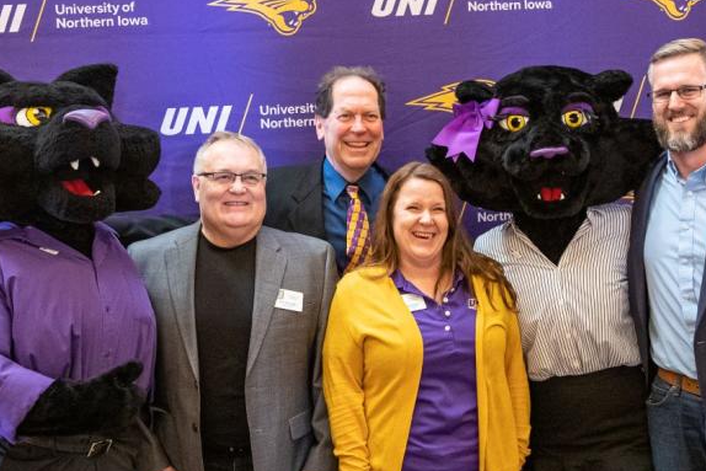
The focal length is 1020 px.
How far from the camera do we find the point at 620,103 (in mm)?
3305

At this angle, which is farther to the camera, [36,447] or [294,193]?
[294,193]

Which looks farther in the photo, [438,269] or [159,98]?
[159,98]

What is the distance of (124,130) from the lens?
249 cm

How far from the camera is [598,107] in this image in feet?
8.75

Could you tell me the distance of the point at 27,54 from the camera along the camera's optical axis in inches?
117

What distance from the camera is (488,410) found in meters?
2.45

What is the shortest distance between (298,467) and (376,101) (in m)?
0.99

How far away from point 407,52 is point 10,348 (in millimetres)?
1530

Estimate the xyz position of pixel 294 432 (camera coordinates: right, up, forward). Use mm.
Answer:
(-146, -493, 2557)

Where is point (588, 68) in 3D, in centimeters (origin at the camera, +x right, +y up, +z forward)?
(75, 53, 326)

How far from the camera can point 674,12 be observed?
128 inches

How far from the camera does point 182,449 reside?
2541mm

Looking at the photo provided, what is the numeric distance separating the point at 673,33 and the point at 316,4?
1142 mm

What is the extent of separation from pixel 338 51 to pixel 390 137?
1.02 ft

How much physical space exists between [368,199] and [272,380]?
2.03ft

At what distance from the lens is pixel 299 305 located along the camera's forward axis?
2.56 meters

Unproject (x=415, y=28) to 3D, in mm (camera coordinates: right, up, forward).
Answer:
(194, 642, 3186)

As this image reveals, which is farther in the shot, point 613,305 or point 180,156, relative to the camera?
point 180,156

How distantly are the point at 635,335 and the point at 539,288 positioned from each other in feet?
0.90

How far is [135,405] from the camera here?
234 cm
